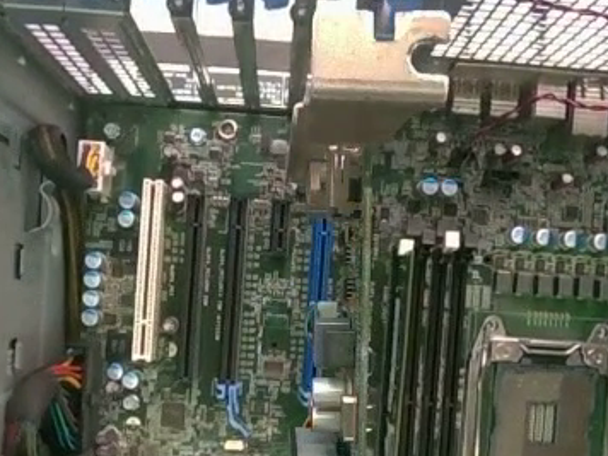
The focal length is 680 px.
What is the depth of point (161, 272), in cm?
32.4
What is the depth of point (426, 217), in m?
0.331
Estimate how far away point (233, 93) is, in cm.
30.4
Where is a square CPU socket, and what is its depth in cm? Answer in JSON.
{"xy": [542, 420], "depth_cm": 33.4}
